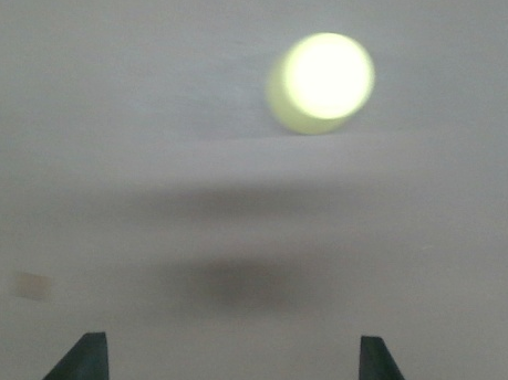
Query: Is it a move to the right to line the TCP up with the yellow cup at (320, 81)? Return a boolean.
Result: true
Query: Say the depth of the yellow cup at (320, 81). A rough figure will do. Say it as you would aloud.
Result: twenty-eight centimetres
